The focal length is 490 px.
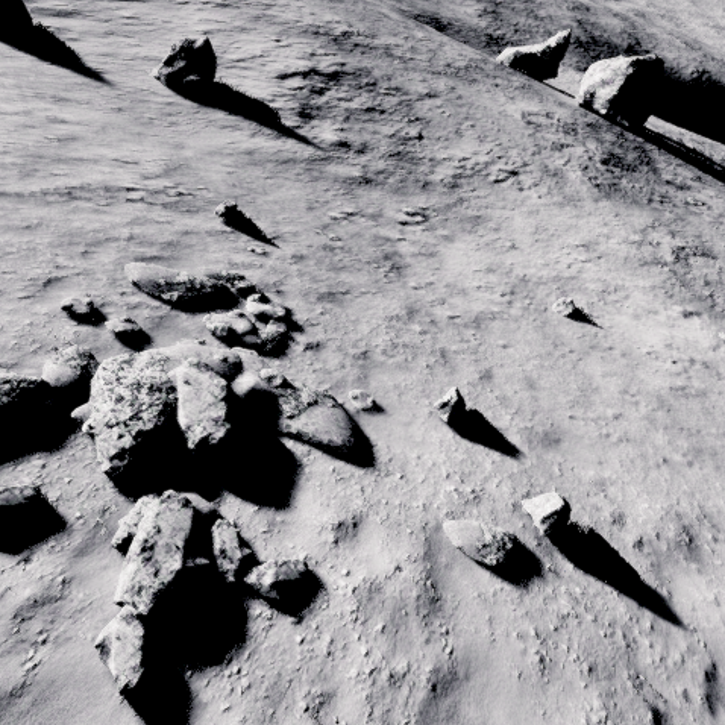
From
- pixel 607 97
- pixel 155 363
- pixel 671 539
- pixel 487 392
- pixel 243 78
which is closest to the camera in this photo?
pixel 155 363

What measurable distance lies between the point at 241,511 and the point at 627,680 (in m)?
5.12

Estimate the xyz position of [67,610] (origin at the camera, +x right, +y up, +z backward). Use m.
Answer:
(-2.81, -2.34, -4.69)

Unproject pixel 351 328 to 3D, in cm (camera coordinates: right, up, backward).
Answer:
(-28, 82, -1110)

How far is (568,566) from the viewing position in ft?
24.7

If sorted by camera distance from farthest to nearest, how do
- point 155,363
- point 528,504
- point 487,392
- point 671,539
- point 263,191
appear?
1. point 263,191
2. point 487,392
3. point 671,539
4. point 528,504
5. point 155,363

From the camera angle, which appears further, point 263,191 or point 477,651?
point 263,191

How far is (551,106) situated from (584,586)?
44.8m

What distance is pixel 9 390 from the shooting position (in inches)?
238

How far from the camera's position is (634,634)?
23.0 feet

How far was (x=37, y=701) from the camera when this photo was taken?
4.14 m

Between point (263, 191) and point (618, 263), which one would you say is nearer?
point (263, 191)

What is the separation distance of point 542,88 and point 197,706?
58.0 m

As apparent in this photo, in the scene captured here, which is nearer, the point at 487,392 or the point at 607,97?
the point at 487,392

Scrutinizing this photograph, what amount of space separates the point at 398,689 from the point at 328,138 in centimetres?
2251

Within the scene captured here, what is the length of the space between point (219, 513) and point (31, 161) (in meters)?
11.9

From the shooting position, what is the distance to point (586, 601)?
714 centimetres

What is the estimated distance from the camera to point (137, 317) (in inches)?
340

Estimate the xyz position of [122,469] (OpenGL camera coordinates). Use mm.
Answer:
(-2911, -1270, -5849)

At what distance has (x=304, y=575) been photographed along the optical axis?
18.8ft

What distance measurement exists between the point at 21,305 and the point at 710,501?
13.3 meters

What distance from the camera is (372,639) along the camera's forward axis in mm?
5548

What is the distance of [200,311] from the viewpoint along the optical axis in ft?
31.2
